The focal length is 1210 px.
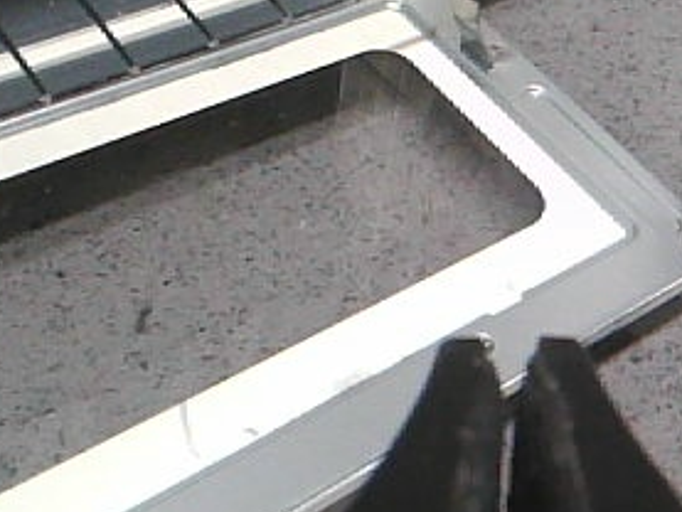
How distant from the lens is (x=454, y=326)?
1.050 ft

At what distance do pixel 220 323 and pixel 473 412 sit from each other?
0.268m

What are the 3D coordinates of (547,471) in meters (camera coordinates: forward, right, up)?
(0.089, 0.015, -0.015)

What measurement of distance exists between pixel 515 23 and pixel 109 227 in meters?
0.175

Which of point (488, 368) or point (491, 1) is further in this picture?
point (491, 1)

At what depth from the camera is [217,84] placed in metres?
0.379

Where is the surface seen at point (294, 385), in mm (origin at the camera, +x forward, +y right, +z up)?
(312, -11, -31)

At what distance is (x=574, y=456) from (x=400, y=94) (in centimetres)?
33.6

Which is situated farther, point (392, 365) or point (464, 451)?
point (392, 365)

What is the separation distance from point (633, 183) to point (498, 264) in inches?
2.07

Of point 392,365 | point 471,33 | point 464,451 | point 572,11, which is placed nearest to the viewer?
point 464,451

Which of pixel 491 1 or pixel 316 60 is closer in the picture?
pixel 316 60

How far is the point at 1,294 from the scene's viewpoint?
370mm

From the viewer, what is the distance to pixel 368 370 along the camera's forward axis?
313 millimetres

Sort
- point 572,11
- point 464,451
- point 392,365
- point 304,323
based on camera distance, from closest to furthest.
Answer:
point 464,451
point 392,365
point 304,323
point 572,11

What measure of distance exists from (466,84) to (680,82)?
106 mm

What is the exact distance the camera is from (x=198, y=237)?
38.4 centimetres

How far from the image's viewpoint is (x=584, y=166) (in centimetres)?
35.6

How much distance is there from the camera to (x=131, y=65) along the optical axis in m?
0.368

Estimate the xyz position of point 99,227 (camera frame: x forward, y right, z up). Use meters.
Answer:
(0.387, -0.072, 0.010)

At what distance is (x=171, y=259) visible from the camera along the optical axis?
0.378m

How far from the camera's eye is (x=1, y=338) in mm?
359

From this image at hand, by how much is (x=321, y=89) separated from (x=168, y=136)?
0.055m
